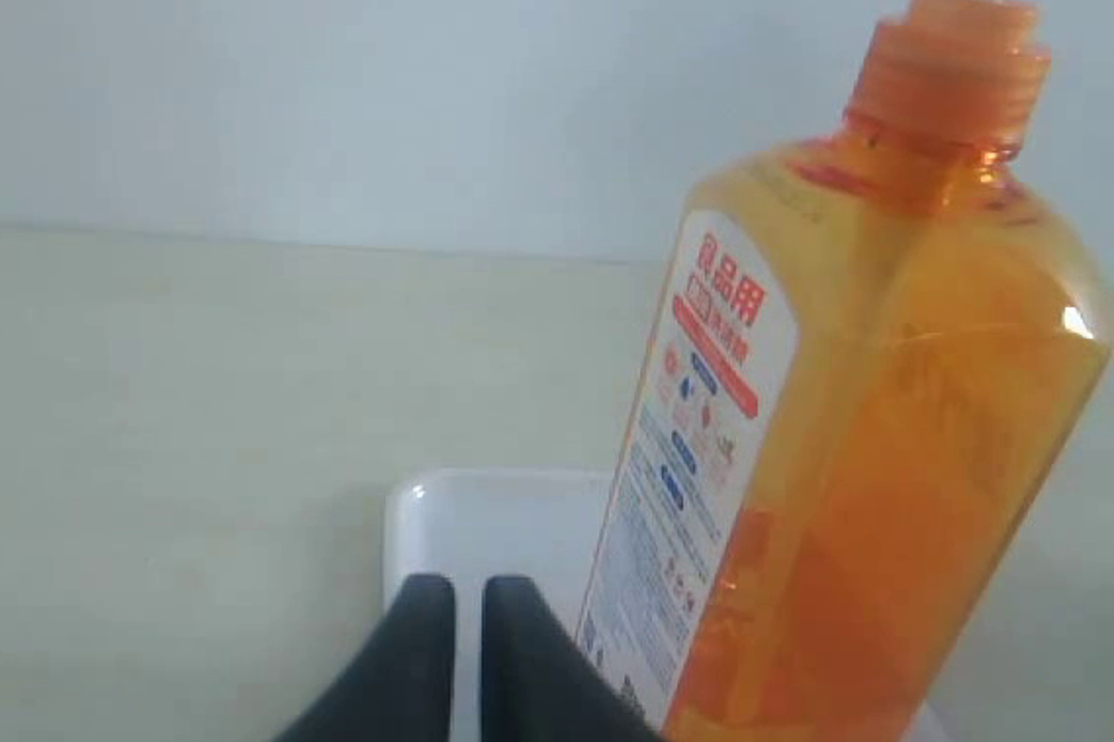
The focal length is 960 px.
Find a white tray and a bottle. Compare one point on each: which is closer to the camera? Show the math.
White tray: at (472, 527), depth ~ 42.8 cm
Bottle: at (876, 357), depth ~ 19.1 cm
Compare the depths: 19.1 < 42.8
Closer: bottle
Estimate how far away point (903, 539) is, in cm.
21.4
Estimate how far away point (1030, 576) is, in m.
0.438
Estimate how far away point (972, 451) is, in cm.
20.1
